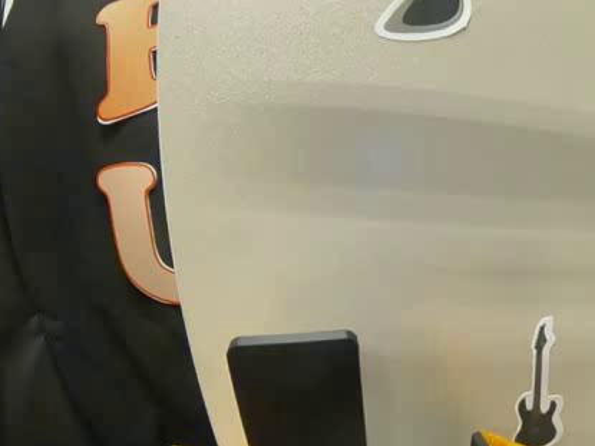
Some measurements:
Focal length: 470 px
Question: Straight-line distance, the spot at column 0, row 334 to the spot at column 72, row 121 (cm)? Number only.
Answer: 52.3

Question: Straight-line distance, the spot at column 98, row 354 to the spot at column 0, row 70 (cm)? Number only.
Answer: 79.0

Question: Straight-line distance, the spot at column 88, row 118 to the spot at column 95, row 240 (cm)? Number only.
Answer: 27.4

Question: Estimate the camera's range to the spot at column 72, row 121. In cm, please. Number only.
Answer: 86.2

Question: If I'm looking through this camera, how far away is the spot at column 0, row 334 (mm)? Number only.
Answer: 824

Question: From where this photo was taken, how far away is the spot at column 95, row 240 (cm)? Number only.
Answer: 87.5

